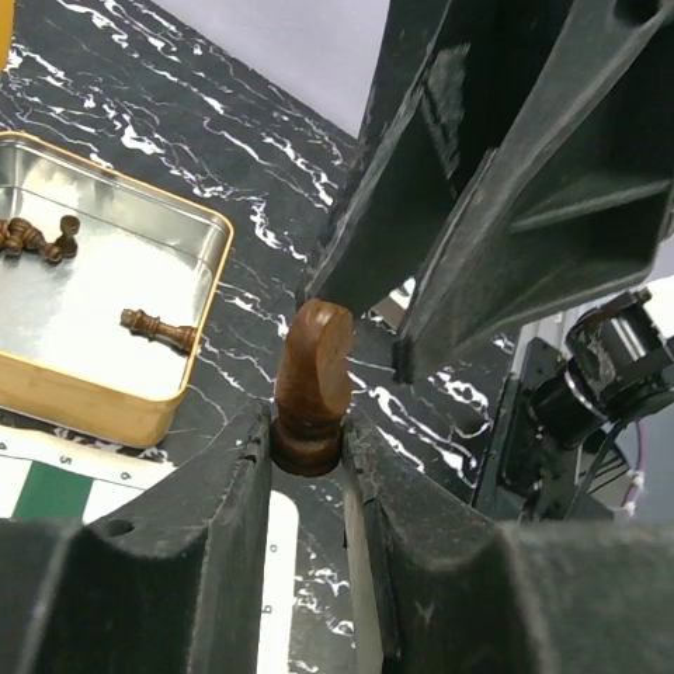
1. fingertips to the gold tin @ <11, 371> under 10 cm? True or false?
false
